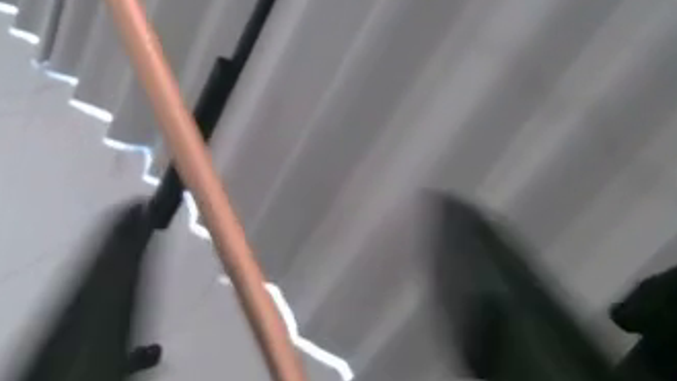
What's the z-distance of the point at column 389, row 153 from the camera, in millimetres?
Around 1480 mm
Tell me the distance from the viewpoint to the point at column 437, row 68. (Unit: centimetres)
Around 137.6 cm
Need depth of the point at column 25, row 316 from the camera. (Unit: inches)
Around 49.7 in
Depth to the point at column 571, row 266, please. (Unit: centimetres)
Around 128.0 cm
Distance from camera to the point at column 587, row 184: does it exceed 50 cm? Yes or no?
Yes
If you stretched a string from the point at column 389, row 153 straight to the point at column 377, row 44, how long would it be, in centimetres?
Around 23.1 cm
